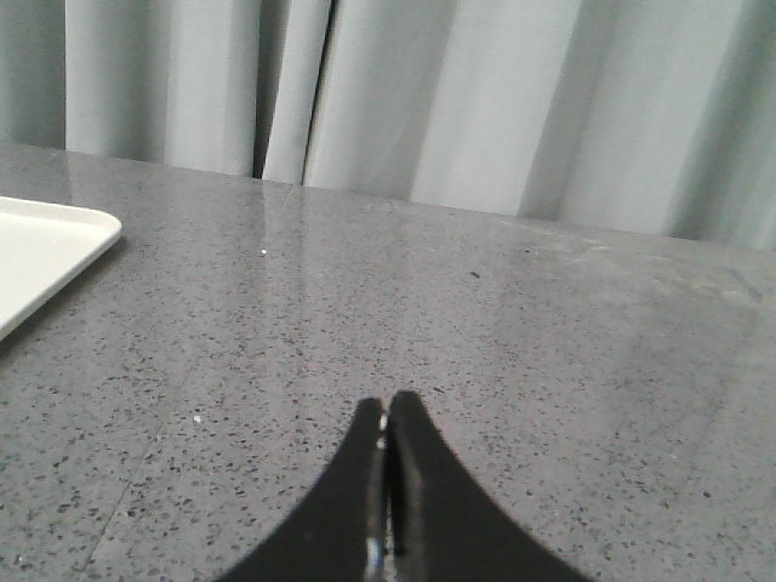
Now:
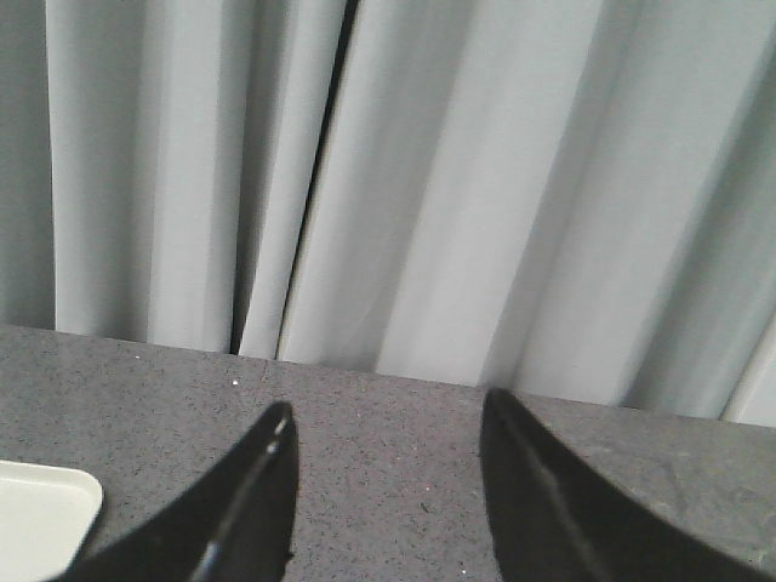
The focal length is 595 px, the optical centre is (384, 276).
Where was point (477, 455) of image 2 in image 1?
[525, 251]
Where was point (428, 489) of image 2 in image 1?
[477, 265]
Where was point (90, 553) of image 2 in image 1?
[107, 269]
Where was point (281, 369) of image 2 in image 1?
[308, 190]
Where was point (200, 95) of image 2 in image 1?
out of view
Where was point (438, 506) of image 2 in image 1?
[489, 275]
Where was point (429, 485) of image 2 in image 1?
[477, 263]
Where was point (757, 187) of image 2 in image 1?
out of view
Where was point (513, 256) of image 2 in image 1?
[557, 51]
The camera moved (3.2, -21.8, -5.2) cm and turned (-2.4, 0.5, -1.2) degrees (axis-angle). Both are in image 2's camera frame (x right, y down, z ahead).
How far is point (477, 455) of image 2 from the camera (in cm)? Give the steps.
Same point in image 1: (525, 251)
Lens distortion: small
With the camera's turn undone = (525, 251) rotated by (2.4, -0.5, 1.2) degrees = (521, 229)
Shift in y = 229 - 455 = -226 px
Pixels from centre = 229 - 276 = -47 px
Depth = (focal length · move down - pixels from centre · move ahead) / shift = (595 · (-21.8) - (-47) · (-5.2)) / (-226) = (-12971 - 244.4) / (-226) = -13215.4 / (-226) = 58.5 cm
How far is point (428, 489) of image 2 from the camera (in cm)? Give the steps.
Same point in image 1: (477, 265)
Lens distortion: small
With the camera's turn undone = (477, 265) rotated by (2.4, -0.5, 1.2) degrees = (472, 242)
Shift in y = 242 - 489 = -247 px
Pixels from centre = 242 - 276 = -34 px
Depth = (focal length · move down - pixels from centre · move ahead) / shift = (595 · (-21.8) - (-34) · (-5.2)) / (-247) = (-12971 - 176.8) / (-247) = -13147.8 / (-247) = 53.2 cm
